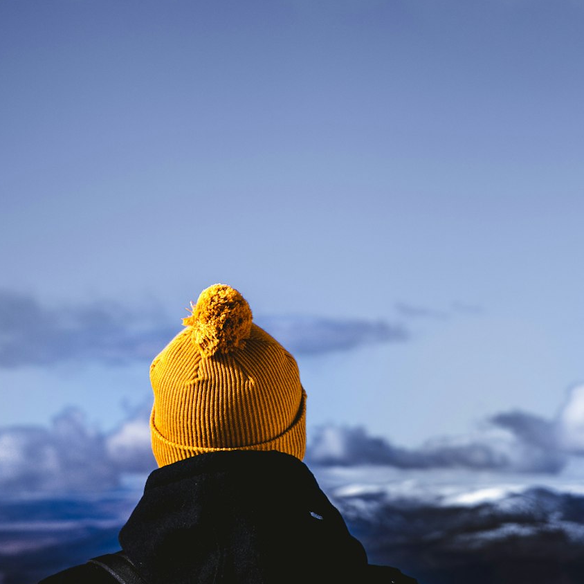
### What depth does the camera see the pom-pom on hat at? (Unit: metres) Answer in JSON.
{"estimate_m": 2.08}

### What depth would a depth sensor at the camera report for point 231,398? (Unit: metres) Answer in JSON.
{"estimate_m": 2.08}

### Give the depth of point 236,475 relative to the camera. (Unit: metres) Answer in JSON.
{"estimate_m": 1.99}

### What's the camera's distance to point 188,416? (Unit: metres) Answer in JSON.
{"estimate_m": 2.08}

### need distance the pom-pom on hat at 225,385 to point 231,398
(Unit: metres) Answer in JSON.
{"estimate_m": 0.02}

